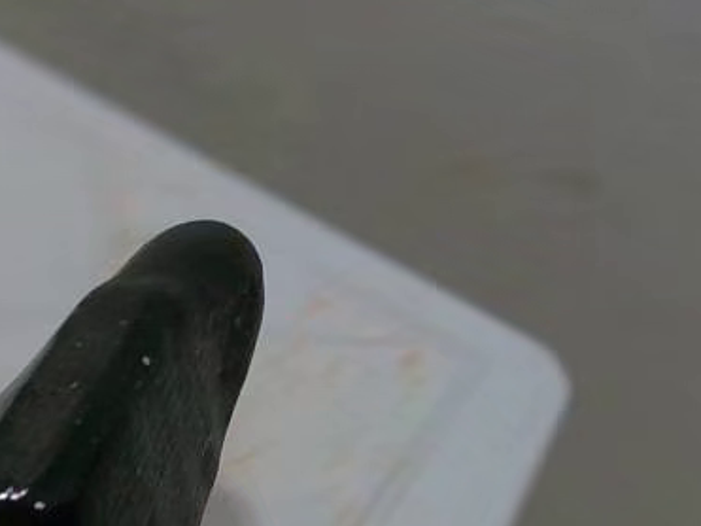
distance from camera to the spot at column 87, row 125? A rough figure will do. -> Close to 33 cm.
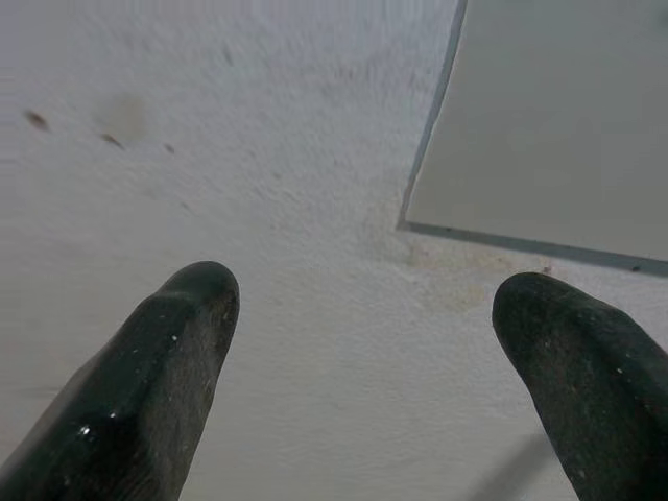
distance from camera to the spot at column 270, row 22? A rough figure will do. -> Close to 15 cm.
